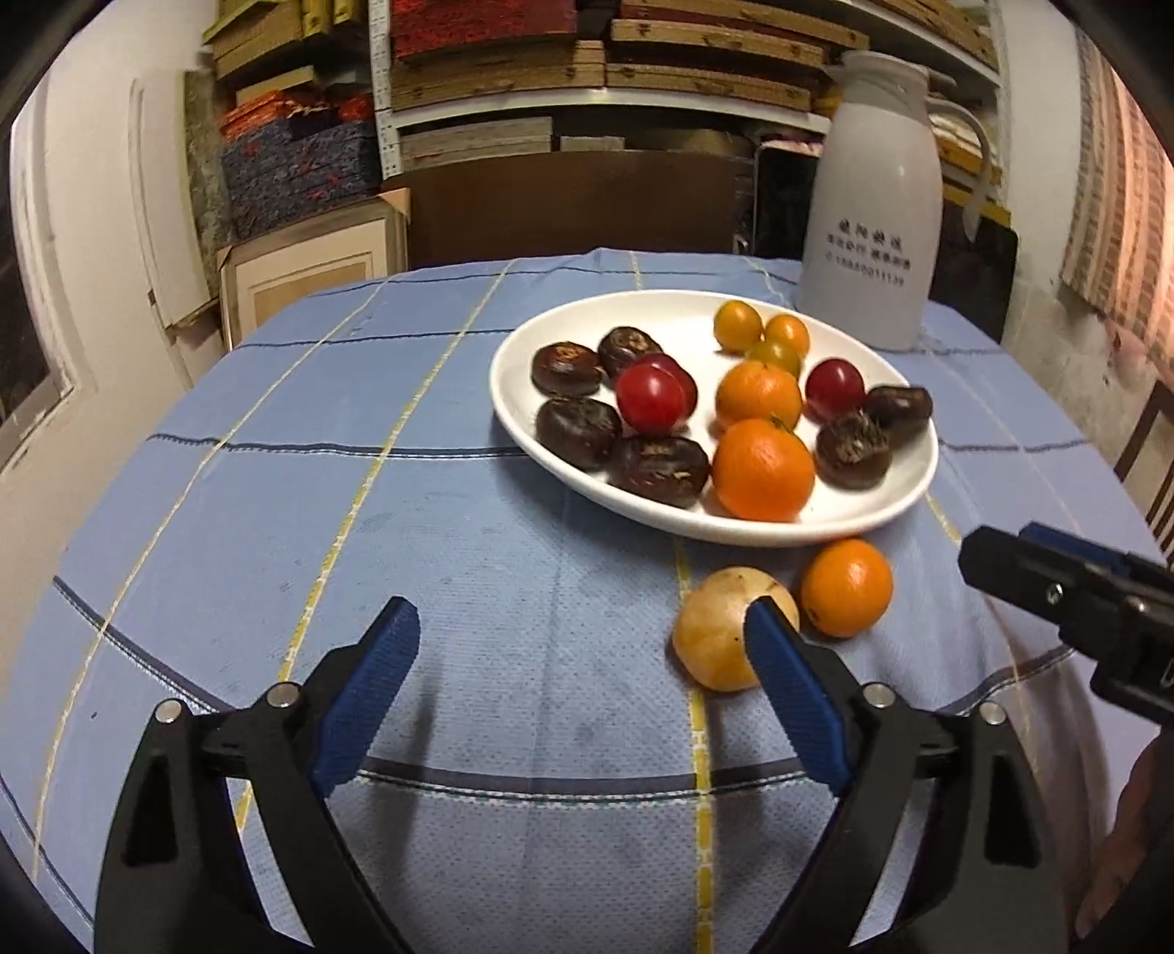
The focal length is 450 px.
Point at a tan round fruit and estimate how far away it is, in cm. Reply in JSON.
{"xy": [706, 634], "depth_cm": 13.0}
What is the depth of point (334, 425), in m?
0.27
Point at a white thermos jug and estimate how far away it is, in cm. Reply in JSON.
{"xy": [874, 227], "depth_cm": 28.5}
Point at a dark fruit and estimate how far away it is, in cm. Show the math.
Position in the image: (658, 468)
Edges: (612, 454), (707, 480)
Span in the image = sqrt((707 - 612)^2 + (480 - 454)^2) = 98 px
Actual span ≈ 4.1 cm
Depth = focal length * actual span / span in the image = 450 * 4.1 / 98 = 18.8 cm
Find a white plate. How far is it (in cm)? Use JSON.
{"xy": [679, 319], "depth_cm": 33.0}
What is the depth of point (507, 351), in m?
0.25
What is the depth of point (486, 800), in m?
0.11
